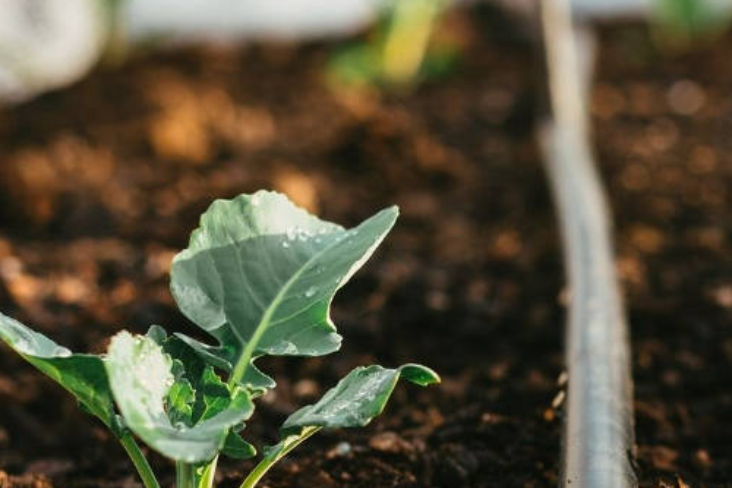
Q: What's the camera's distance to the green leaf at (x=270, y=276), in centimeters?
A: About 38.7 cm.
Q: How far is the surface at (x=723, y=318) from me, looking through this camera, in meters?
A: I'd estimate 0.532 m.
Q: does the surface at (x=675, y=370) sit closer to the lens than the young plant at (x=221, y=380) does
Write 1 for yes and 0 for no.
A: 0
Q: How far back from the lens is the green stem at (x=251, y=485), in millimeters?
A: 393 mm.
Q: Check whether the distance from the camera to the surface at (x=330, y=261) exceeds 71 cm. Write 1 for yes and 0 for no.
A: 0
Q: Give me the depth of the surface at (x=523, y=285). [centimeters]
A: I'd say 56.4 cm.
